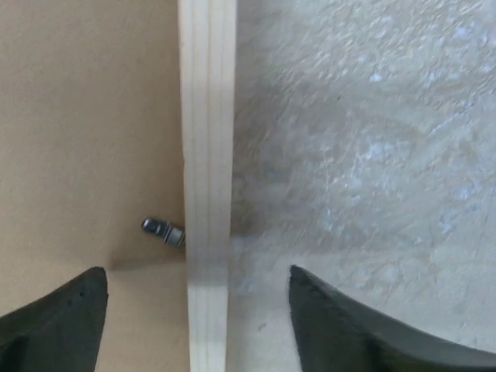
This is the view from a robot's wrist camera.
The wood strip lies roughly 3 inches from the fingertips.
